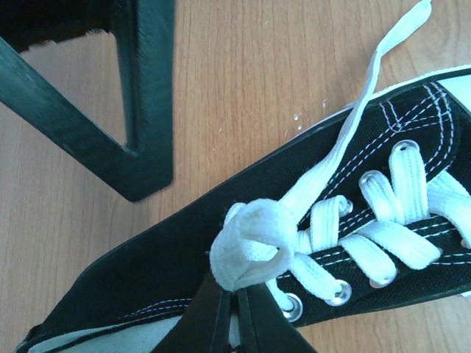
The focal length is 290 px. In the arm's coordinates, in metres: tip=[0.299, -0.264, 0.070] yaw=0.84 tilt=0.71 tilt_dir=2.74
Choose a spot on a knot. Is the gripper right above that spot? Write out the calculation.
Knot: pixel (252, 250)
Spot straight below the gripper: (264, 268)
Gap right in the image ≈ 0.013 m (measured parallel to the ground, though from here the point appears left of the landing spot)
Gap up in the image ≈ 0.010 m
Image right, in the arm's axes = (cos(yaw), sin(yaw)) = (cos(0.84), sin(0.84)) = (0.667, 0.745)
Image up, in the arm's axes = (-sin(yaw), cos(yaw)) = (-0.745, 0.667)
Move = gap right * image right + gap up * image up = 0.013 * (0.667, 0.745) + 0.010 * (-0.745, 0.667) = (0.001, 0.016) m
Target = tip + move = (0.299, -0.264) + (0.001, 0.016) = (0.300, -0.248) m
Distance to move = sqrt(0.001^2 + 0.016^2) = 0.016 m
Lined up (within 0.02 m)? 0.016 < 0.02, so yes
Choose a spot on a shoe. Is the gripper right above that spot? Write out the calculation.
Shoe: pixel (365, 233)
Spot straight below the gripper: (264, 268)
Gap right in the image ≈ 0.043 m
Gap up in the image ≈ 0.016 m
Image right, in the arm's axes = (cos(yaw), sin(yaw)) = (cos(0.84), sin(0.84)) = (0.667, 0.745)
Image up, in the arm's axes = (-sin(yaw), cos(yaw)) = (-0.745, 0.667)
Move = gap right * image right + gap up * image up = 0.043 * (0.667, 0.745) + 0.016 * (-0.745, 0.667) = (0.017, 0.043) m
Target = tip + move = (0.299, -0.264) + (0.017, 0.043) = (0.316, -0.221) m
Distance to move = sqrt(0.017^2 + 0.043^2) = 0.046 m
Lined up (within 0.02 m)? 0.046 >= 0.02, so no
